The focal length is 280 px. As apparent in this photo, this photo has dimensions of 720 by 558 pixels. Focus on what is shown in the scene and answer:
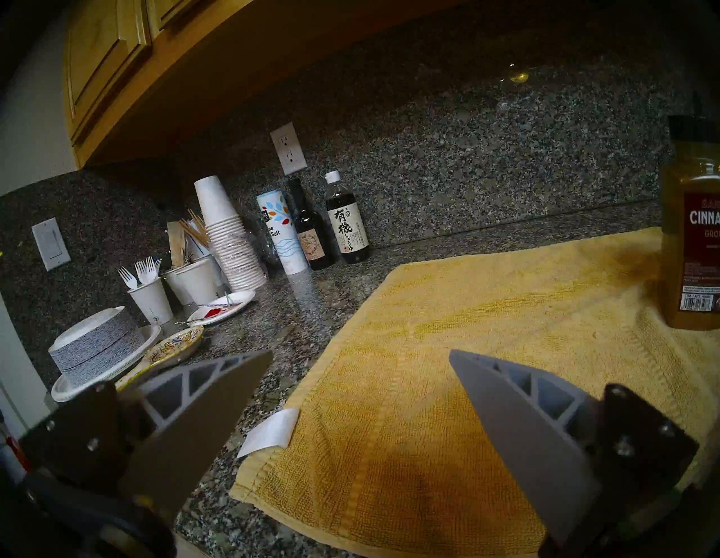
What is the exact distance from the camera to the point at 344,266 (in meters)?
0.625

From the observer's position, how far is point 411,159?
575 mm

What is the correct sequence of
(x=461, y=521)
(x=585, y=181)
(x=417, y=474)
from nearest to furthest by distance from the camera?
(x=461, y=521)
(x=417, y=474)
(x=585, y=181)

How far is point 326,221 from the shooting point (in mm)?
686

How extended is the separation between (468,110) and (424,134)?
0.098m

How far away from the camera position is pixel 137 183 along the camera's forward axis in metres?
0.690

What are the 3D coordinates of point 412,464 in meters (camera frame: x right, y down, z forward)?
(0.033, 0.114, 0.159)

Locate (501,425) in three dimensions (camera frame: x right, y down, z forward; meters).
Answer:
(0.043, 0.043, 0.076)

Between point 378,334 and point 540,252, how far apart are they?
0.272 meters

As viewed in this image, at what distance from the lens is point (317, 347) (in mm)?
332

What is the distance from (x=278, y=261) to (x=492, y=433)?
2.519 ft

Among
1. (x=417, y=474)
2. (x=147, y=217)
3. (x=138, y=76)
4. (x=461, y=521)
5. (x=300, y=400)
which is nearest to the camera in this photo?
(x=461, y=521)

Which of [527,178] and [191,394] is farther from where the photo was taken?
[527,178]

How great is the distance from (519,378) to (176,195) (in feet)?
3.302

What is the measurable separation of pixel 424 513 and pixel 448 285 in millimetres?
281

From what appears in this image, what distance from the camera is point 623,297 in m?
0.225

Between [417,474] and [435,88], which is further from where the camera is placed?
[435,88]

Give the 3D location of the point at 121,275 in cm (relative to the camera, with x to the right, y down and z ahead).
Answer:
(-60.8, -1.2, 61.6)

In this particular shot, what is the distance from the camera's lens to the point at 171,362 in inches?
14.91

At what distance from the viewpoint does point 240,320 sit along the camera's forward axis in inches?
19.81

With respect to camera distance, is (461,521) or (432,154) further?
(432,154)

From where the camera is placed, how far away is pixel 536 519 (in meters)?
0.104

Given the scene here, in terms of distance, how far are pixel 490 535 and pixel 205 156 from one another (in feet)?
3.083
